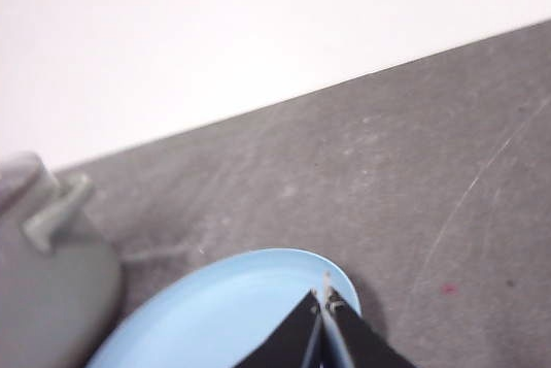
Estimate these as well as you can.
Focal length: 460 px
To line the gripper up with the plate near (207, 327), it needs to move 8.0 centimetres to the left.
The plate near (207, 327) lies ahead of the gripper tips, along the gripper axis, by 15.8 centimetres.
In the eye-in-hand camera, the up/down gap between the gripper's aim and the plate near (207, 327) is 12.1 centimetres down.
